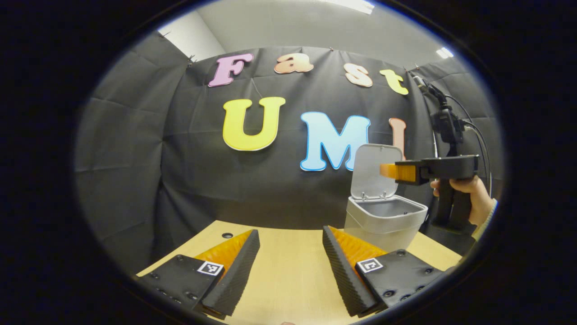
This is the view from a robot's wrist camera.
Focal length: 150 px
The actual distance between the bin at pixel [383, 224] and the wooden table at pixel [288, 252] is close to 41.0 cm.
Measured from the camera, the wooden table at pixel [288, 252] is 50.4 cm away.
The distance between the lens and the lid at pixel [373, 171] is 48.1 cm.
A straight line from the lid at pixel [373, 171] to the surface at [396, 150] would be 14.6 cm long.
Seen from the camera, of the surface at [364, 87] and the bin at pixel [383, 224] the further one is the surface at [364, 87].
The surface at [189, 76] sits 74.6 cm from the camera.
